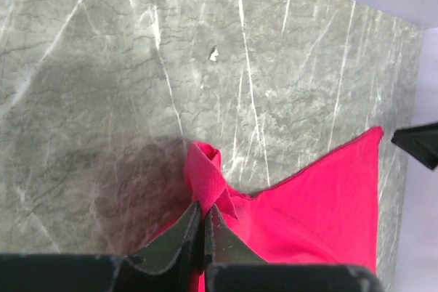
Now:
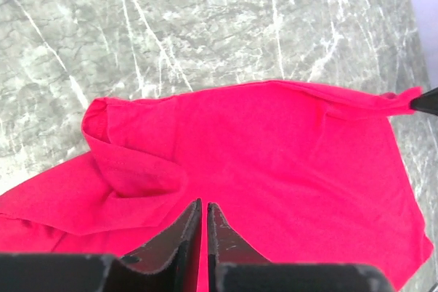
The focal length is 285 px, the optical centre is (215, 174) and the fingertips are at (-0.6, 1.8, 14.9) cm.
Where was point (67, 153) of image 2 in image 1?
[162, 217]
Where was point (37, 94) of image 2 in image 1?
[153, 156]
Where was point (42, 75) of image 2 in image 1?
[162, 137]
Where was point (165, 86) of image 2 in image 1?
[250, 159]
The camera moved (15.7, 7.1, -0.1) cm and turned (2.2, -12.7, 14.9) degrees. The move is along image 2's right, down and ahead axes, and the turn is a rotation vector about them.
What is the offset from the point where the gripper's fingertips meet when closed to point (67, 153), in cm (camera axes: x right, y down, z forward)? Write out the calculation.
In image 1: (162, 217)
Lens distortion: small
Corrected for the turn = (162, 217) rotated by (-2.2, 12.7, -14.9) degrees = (239, 232)
Shift in x = 239 - 67 = 172 px
Pixels from centre = 239 - 215 = 24 px
Depth = (focal length × move right - pixels from centre × move ahead) / shift = (285 × 15.7 - 24 × (-0.1)) / 172 = (4474.5 - (-2.4)) / 172 = 4476.9 / 172 = 26.0 cm
Right of the camera = (x - centre x) × depth / focal length = (67 - 215) × 26.0 / 285 = -13.5 cm
Down from the camera = (y - centre y) × depth / focal length = (153 - 174) × 26.0 / 285 = -1.9 cm
Offset = (right, down, depth) - fingertips = (-13.5, -1.9, 26.0) - (-0.6, 1.8, 14.9) = (-12.9, -3.7, 11.1) cm
Would closing now pinch that exact spot? no
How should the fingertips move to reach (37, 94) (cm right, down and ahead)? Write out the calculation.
In image 1: (153, 156)
Lens distortion: small
Corrected for the turn = (153, 156) rotated by (-2.2, 12.7, -14.9) degrees = (215, 175)
Shift in x = 215 - 37 = 178 px
Pixels from centre = 215 - 215 = 0 px
Depth = (focal length × move right - pixels from centre × move ahead) / shift = (285 × 15.7 - 0 × (-0.1)) / 178 = (4474.5 - 0) / 178 = 4474.5 / 178 = 25.1 cm
Right of the camera ≈ -15.9 cm
Down from the camera ≈ -7.1 cm
Offset = (right, down, depth) - fingertips = (-15.9, -7.1, 25.1) - (-0.6, 1.8, 14.9) = (-15.3, -8.9, 10.2) cm
Would closing now pinch that exact spot? no
